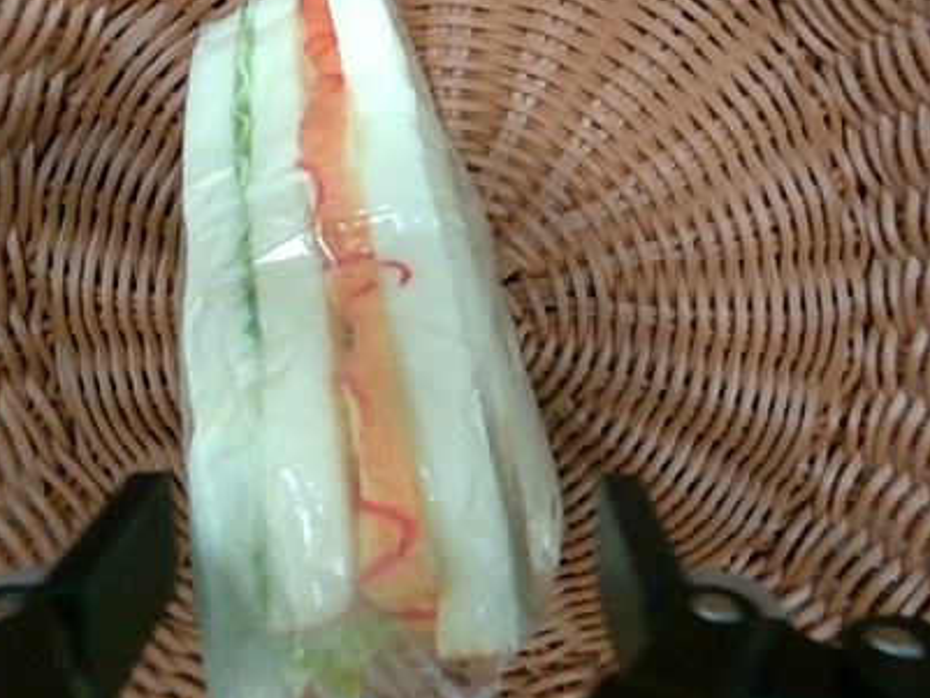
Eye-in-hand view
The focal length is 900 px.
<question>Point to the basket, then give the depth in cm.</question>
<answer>(801,207), 22.4 centimetres</answer>
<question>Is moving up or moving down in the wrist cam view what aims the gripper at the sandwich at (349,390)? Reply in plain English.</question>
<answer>Camera frame says up.</answer>
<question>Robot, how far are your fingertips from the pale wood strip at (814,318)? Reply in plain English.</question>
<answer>I can't find the pale wood strip in this picture.</answer>
